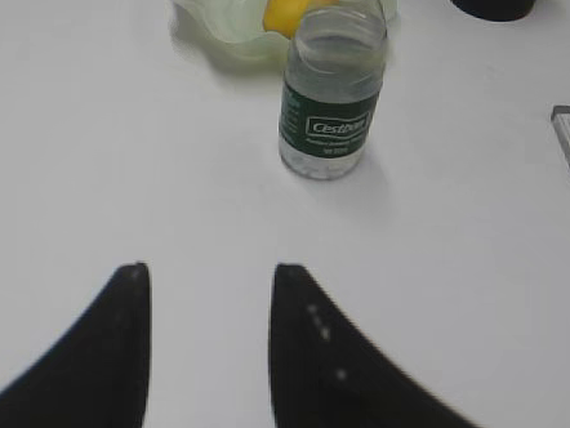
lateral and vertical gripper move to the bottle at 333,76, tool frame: 3.1 in to the right and 1.0 in down.
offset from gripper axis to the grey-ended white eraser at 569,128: 10.7 in to the right and 3.4 in down.
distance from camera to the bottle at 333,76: 15.2 in.
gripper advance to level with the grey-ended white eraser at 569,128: 13.7 in.
